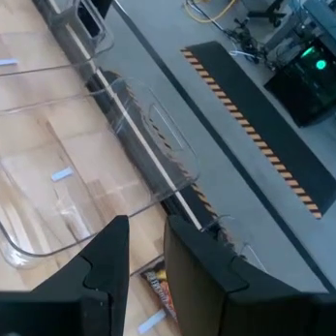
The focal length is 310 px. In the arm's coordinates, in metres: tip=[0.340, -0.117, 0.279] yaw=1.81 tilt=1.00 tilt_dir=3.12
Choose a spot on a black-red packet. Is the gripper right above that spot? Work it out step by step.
Black-red packet: at (155, 285)
Where the gripper would land: (32, 332)
Offset right in the picture ≈ 0.148 m
Offset up in the picture ≈ 0.062 m
Picture right, in the arm's axes = (cos(yaw), sin(yaw)) = (cos(1.81), sin(1.81)) = (-0.237, 0.972)
Picture up, in the arm's axes = (-sin(yaw), cos(yaw)) = (-0.972, -0.237)
Move = offset right × picture right + offset up × picture up = 0.148 × (-0.237, 0.972) + 0.062 × (-0.972, -0.237) = (-0.095, 0.129) m
Target = tip + move = (0.340, -0.117) + (-0.095, 0.129) = (0.245, 0.012) m
Length of the move = √((-0.095)² + 0.129²) = 0.160 m
Lined up (within 0.02 m)? 0.160 ≥ 0.02, so no
